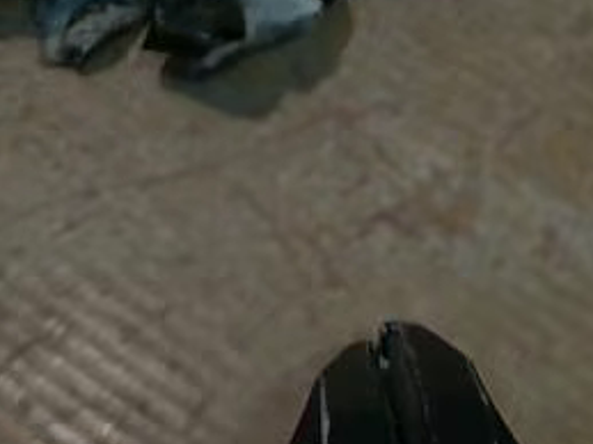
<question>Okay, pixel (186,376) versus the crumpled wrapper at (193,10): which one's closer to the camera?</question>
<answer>pixel (186,376)</answer>
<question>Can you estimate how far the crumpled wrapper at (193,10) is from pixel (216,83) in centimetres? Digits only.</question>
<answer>1.2</answer>
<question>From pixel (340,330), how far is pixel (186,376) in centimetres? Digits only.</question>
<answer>1.9</answer>
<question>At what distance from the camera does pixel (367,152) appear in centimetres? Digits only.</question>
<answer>13.3</answer>
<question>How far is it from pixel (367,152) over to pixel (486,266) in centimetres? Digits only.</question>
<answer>2.5</answer>
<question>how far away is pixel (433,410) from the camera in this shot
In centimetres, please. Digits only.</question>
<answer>8.5</answer>
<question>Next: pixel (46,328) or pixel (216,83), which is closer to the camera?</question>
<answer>pixel (46,328)</answer>
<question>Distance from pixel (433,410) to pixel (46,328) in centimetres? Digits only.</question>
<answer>5.4</answer>
